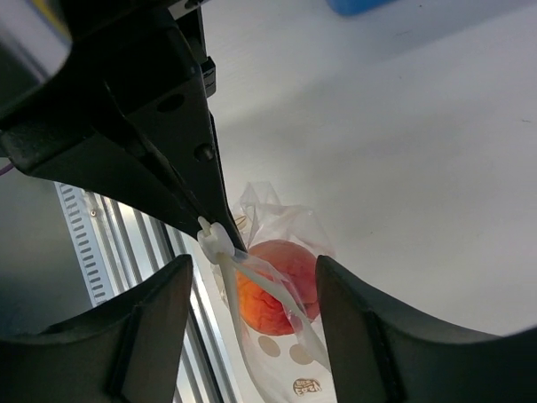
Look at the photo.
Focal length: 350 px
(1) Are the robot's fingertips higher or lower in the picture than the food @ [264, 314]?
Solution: higher
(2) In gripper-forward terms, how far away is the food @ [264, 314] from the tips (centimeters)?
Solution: 1.2 cm
